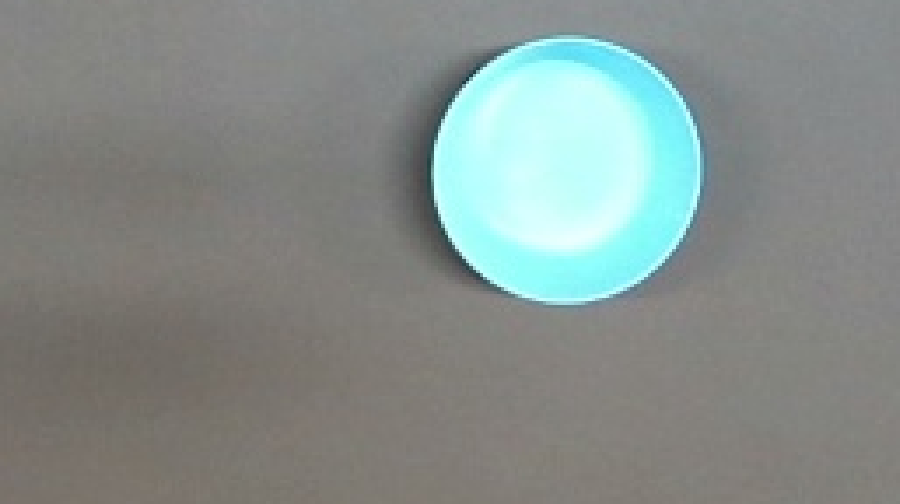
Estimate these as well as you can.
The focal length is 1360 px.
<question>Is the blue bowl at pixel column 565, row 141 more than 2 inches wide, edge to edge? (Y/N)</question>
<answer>Y</answer>
